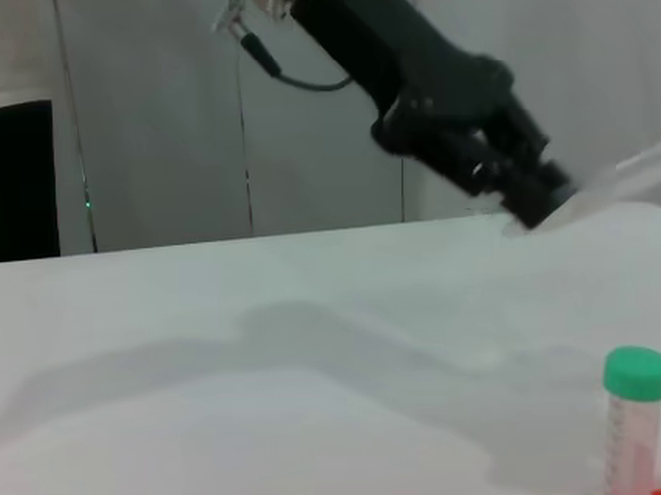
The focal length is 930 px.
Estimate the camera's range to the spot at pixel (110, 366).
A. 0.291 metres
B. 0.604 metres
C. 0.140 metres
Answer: B.
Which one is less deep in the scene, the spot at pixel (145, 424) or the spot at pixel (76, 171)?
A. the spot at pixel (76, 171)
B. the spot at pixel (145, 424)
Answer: B.
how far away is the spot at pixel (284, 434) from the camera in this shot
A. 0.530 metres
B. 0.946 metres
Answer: A.
